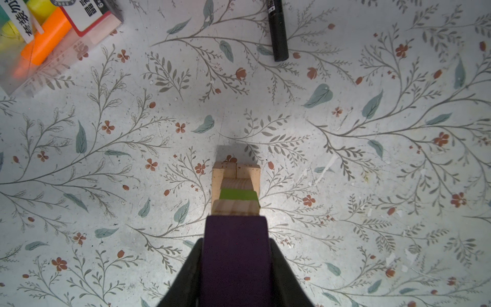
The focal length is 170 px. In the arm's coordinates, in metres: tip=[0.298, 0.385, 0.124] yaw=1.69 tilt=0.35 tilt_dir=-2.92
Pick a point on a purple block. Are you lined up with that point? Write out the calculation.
Purple block: at (235, 233)
Going straight down, the gripper lands at: (234, 248)
Gap right in the image ≈ 0.001 m
Gap up in the image ≈ 0.017 m
Image right, in the arm's axes = (cos(yaw), sin(yaw)) = (cos(1.69), sin(1.69)) = (-0.119, 0.993)
Image up, in the arm's axes = (-sin(yaw), cos(yaw)) = (-0.993, -0.119)
Move = gap right · image right + gap up · image up = 0.001 · (-0.119, 0.993) + 0.017 · (-0.993, -0.119) = (-0.017, -0.001) m
Goal = tip + move = (0.298, 0.385) + (-0.017, -0.001) = (0.281, 0.384) m
Distance to move = √((-0.017)² + (-0.001)²) = 0.017 m
Lined up (within 0.02 m)? 0.017 < 0.02, so yes
